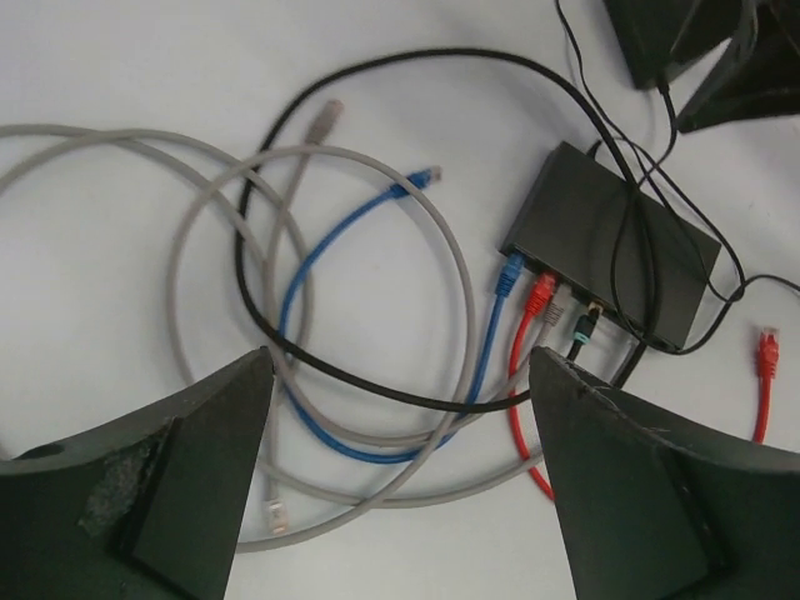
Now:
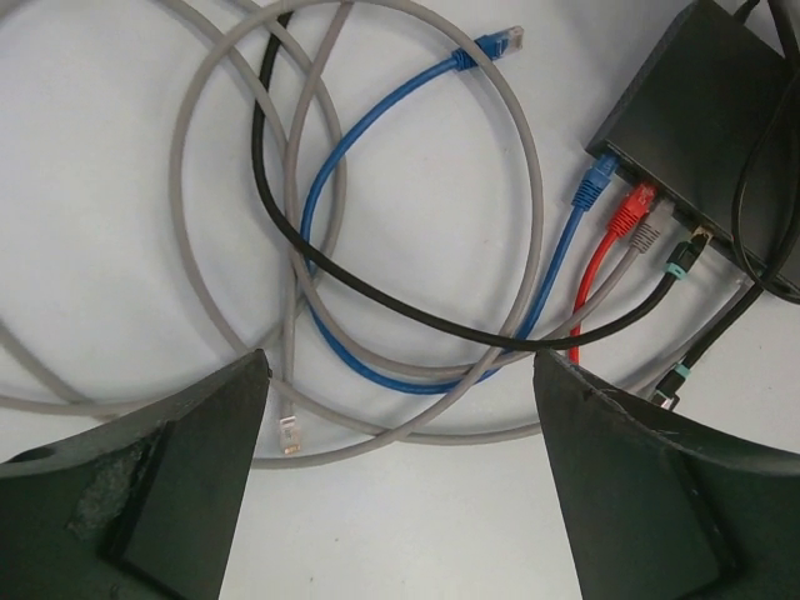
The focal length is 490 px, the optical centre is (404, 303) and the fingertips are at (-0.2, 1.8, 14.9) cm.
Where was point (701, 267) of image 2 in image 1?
[600, 334]
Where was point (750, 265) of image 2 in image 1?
[633, 327]
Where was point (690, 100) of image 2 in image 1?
[568, 212]
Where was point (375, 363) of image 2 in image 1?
[349, 438]
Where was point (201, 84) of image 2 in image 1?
[191, 219]
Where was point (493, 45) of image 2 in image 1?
[420, 180]
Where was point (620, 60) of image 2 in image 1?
[513, 188]
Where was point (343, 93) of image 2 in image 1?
[307, 220]
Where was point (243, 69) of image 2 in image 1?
[225, 206]
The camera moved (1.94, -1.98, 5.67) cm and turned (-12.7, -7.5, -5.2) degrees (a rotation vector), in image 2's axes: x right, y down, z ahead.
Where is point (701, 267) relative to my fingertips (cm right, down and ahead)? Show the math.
Same point in image 1: (600, 334)
Lens distortion: small
With the camera's turn undone = (600, 334) rotated by (12.7, 7.5, 5.2) degrees = (682, 245)
Parallax in y = 245 − 267 = -22 px
Pixels from centre = 245 − 303 = -58 px
Depth = (focal length × move down − pixels from centre × move ahead) / parallax = (490 × (-1.98) − (-58) × 5.67) / (-22) = (-970.2 − (-328.86)) / (-22) = -641.34 / (-22) = 29.2 cm
Right of the camera ≈ 17.9 cm
Down from the camera ≈ -2.2 cm
Offset = (right, down, depth) − fingertips = (17.9, -2.2, 29.2) − (-0.2, 1.8, 14.9) = (18.1, -4.0, 14.3) cm
Between the fingers? no
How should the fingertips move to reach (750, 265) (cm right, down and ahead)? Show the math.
Same point in image 1: (633, 327)
Lens distortion: small
With the camera's turn undone = (633, 327) rotated by (12.7, 7.5, 5.2) degrees = (721, 241)
Parallax in x = 721 − 750 = -29 px
Pixels from centre = 721 − 404 = 317 px
Depth = (focal length × move right − pixels from centre × move ahead) / parallax = (490 × 1.94 − 317 × 5.67) / (-29) = (950.6 − 1797.39) / (-29) = -846.79 / (-29) = 29.2 cm
Right of the camera ≈ 20.9 cm
Down from the camera ≈ -2.3 cm
Offset = (right, down, depth) − fingertips = (20.9, -2.3, 29.2) − (-0.2, 1.8, 14.9) = (21.1, -4.1, 14.3) cm
Between the fingers? no
